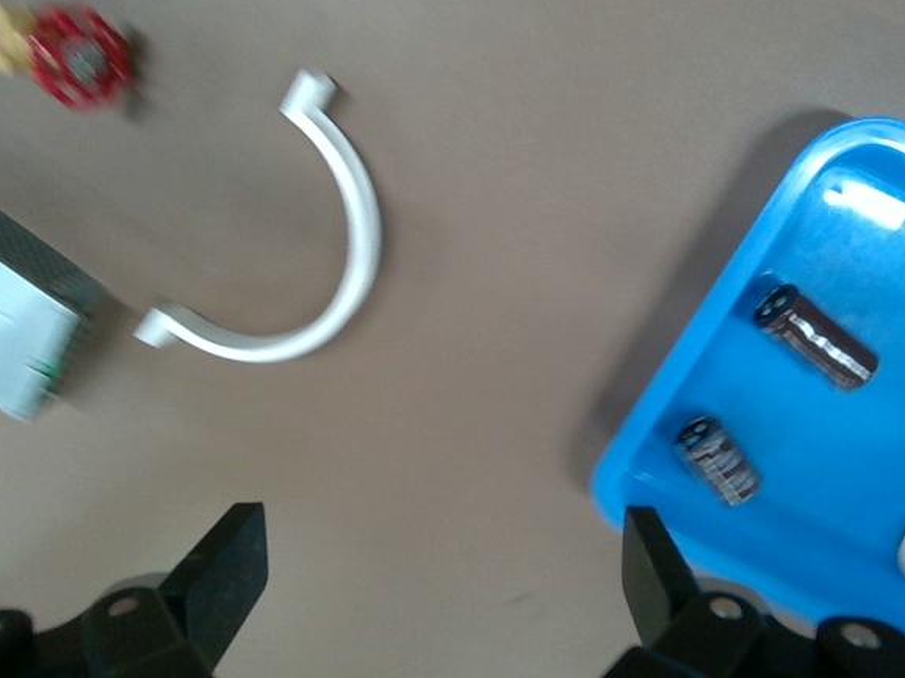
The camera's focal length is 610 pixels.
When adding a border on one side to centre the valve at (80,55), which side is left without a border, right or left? right
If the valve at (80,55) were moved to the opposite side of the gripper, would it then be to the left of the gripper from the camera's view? no
